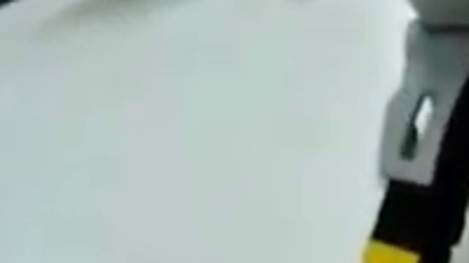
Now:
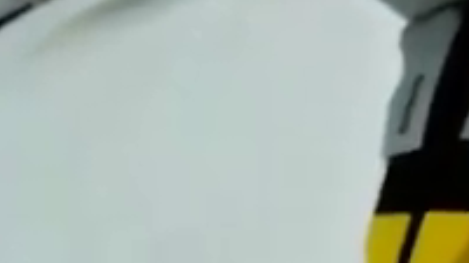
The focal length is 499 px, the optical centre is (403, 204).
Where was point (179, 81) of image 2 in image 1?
[181, 81]
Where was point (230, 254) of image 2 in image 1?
[236, 254]
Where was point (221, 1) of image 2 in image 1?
[221, 4]
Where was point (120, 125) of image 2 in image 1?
[122, 120]
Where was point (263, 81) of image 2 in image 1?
[265, 88]
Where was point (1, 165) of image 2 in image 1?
out of view
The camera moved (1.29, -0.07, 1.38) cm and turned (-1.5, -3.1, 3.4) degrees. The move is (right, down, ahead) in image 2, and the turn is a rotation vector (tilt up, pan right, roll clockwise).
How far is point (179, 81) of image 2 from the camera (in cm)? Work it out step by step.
In image 1: (181, 81)
Lens distortion: too large to triangulate
Estimated depth: about 37.2 cm
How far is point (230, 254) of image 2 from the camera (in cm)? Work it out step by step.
In image 1: (236, 254)
Lens distortion: too large to triangulate
Estimated depth: about 21.0 cm
